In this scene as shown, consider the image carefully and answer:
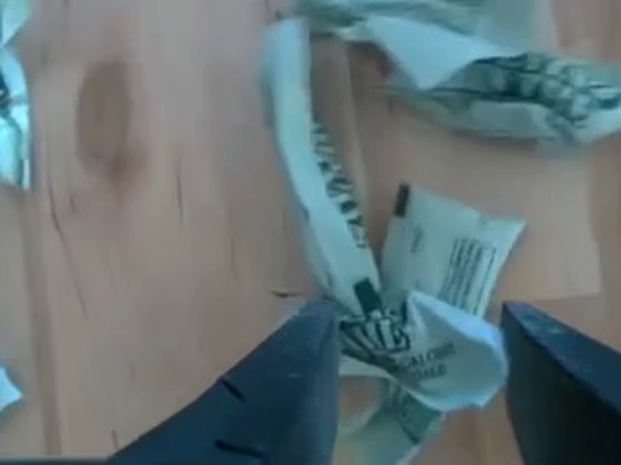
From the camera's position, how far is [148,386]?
154mm

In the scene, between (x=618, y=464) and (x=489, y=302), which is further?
(x=489, y=302)

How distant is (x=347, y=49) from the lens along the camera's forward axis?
139 mm

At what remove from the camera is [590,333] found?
118 mm

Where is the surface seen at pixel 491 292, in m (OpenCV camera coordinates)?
(0.037, 0.012, 0.125)

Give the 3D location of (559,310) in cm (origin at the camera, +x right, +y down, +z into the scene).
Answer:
(4.9, 1.5, 12.0)

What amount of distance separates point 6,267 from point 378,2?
0.119 meters

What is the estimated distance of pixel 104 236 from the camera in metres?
0.161

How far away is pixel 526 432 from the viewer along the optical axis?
91 millimetres

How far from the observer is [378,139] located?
0.444 ft

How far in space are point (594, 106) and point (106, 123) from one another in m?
0.116

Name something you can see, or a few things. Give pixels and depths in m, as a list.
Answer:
- loose packets (403, 341): 0.108 m

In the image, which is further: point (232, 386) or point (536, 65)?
point (536, 65)

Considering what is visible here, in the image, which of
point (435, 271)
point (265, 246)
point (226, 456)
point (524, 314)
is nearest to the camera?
point (226, 456)

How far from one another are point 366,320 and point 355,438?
0.030 m

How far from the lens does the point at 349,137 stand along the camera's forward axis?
0.452ft

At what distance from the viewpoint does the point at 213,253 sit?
0.149m

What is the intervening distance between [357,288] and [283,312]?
0.031m
